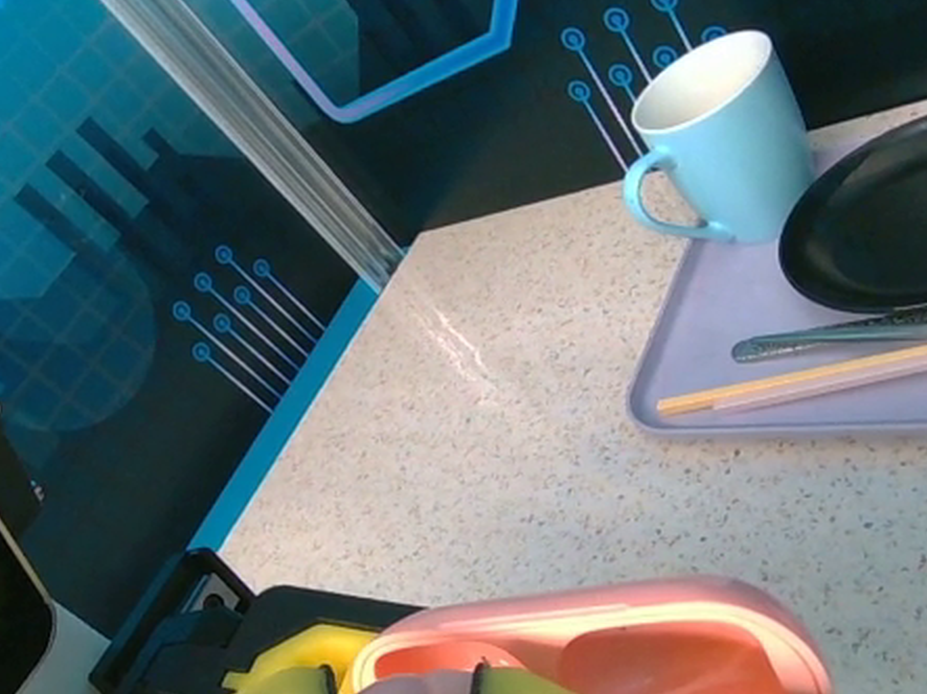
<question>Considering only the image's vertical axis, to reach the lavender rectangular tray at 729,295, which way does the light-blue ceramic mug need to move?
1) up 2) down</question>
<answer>2</answer>
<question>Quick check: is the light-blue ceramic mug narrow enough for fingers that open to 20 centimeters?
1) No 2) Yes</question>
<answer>2</answer>
